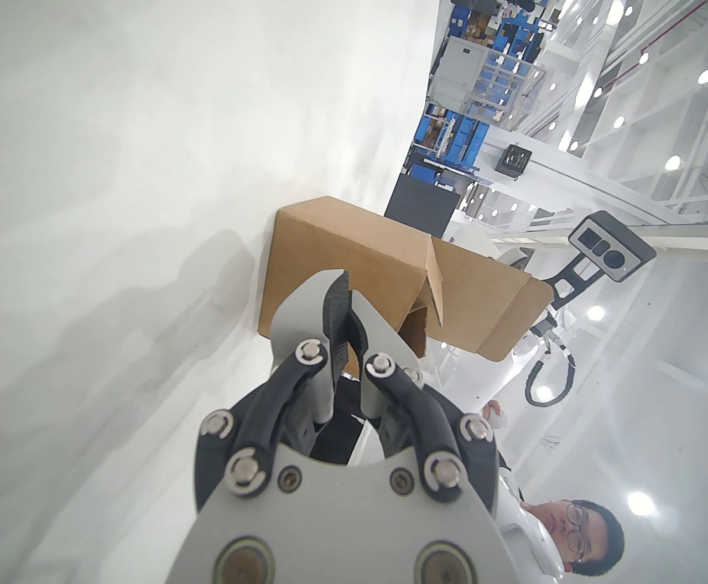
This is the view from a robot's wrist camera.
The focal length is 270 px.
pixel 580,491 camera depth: 5.51 metres
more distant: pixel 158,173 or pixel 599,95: Pixel 599,95
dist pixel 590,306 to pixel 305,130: 9.06 metres
